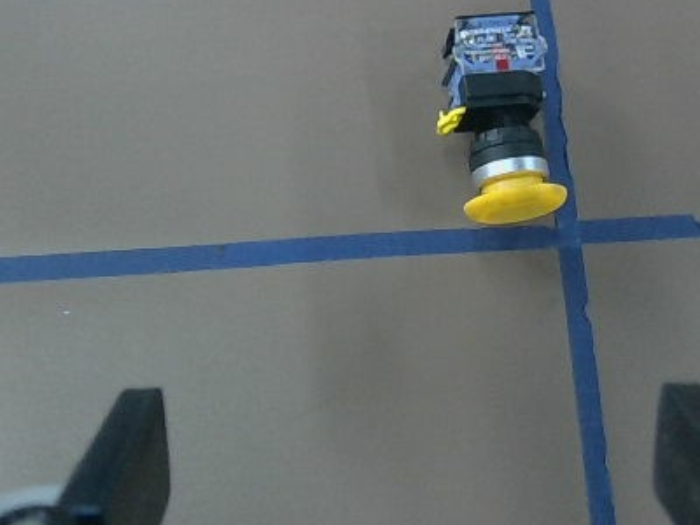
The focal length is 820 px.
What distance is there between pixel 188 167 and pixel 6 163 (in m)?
0.07

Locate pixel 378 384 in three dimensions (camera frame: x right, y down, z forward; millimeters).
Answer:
(11, 46, 316)

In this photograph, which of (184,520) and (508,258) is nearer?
(184,520)

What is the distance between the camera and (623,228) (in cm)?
33.4

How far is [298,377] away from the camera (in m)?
0.31

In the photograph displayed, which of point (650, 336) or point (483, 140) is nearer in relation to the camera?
point (483, 140)

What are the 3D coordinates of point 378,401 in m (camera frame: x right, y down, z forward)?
(0.011, 0.053, 0.315)

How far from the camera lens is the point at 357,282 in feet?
1.05

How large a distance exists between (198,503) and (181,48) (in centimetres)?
17.6

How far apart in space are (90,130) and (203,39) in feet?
0.19

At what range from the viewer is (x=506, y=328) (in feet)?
1.06

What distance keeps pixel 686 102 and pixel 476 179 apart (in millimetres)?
108

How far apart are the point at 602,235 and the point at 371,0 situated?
0.447ft

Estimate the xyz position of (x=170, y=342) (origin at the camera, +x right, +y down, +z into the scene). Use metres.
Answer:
(-0.068, 0.030, 0.311)

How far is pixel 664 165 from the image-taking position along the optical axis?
339 millimetres

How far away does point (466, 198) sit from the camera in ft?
1.08

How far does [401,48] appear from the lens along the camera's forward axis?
336mm

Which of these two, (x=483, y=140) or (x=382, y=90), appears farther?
(x=382, y=90)

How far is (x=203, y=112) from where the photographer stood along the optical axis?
32.5 centimetres

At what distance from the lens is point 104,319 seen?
0.31 metres

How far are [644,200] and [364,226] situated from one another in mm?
117
